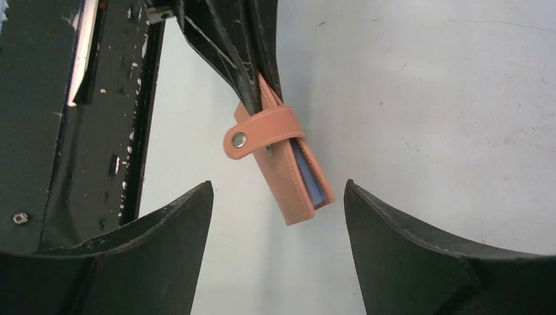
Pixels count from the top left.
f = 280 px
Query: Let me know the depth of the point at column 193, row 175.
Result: Estimated at 277 mm.
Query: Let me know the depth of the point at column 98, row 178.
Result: Estimated at 255 mm.
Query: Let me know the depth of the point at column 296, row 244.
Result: Estimated at 292 mm.
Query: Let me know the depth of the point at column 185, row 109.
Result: Estimated at 282 mm.
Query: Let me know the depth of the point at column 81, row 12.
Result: Estimated at 266 mm.
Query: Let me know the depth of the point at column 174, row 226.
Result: Estimated at 94 mm.
